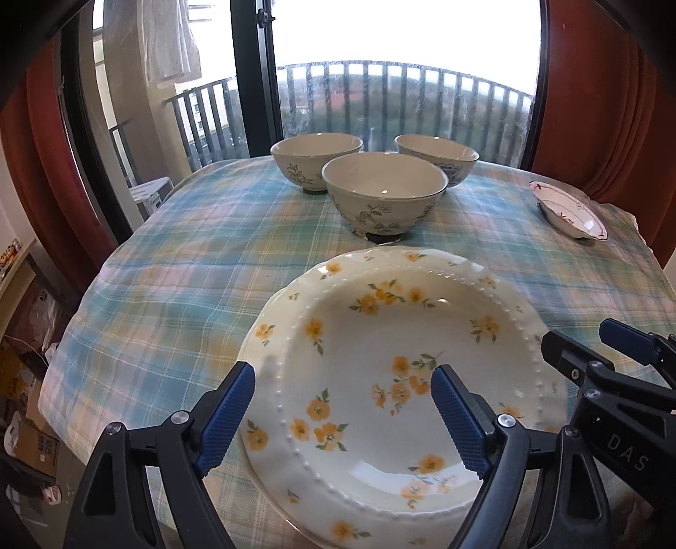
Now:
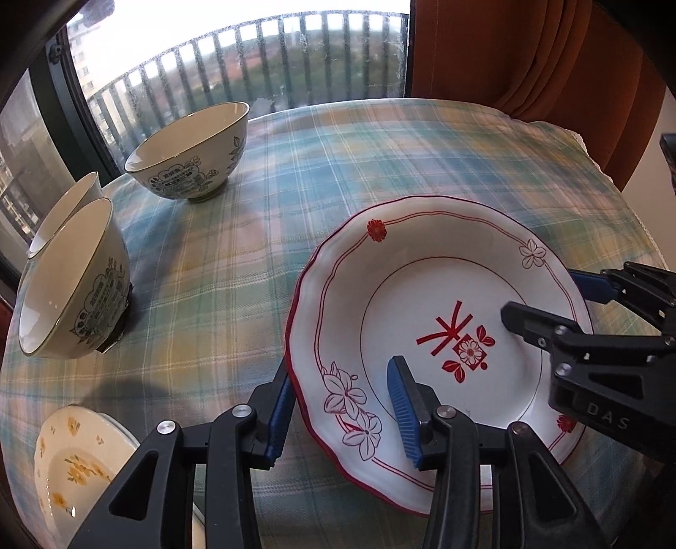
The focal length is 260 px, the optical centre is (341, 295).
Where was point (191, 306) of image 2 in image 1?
[456, 240]
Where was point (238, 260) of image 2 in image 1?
[477, 229]
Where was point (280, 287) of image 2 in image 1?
[503, 246]
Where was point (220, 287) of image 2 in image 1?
[472, 237]
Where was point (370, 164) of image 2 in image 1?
[523, 208]
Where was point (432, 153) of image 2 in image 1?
hidden
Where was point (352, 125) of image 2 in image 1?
[505, 182]
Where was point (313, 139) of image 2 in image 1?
[487, 184]
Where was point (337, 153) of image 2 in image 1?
[505, 196]
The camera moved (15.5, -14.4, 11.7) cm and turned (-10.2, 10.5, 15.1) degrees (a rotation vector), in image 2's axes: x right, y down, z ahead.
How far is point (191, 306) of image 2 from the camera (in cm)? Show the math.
Same point in image 1: (456, 240)
Lens distortion: too large to triangulate
Estimated depth: about 15.3 cm
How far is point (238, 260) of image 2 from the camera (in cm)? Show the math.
Same point in image 1: (477, 229)
Lens distortion: too large to triangulate
Estimated depth: about 17.0 cm
